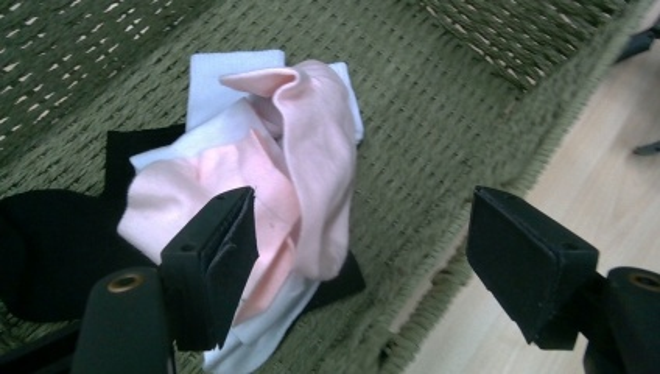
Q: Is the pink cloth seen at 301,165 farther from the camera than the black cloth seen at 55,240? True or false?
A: false
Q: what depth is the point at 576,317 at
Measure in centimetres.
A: Roughly 6.9 cm.
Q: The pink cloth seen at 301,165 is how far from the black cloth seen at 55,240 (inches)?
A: I get 6.4 in.
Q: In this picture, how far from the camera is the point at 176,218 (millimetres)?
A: 167 mm, roughly.
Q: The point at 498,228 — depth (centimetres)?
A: 8.5 cm from the camera.
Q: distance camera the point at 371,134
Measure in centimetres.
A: The depth is 26.0 cm.
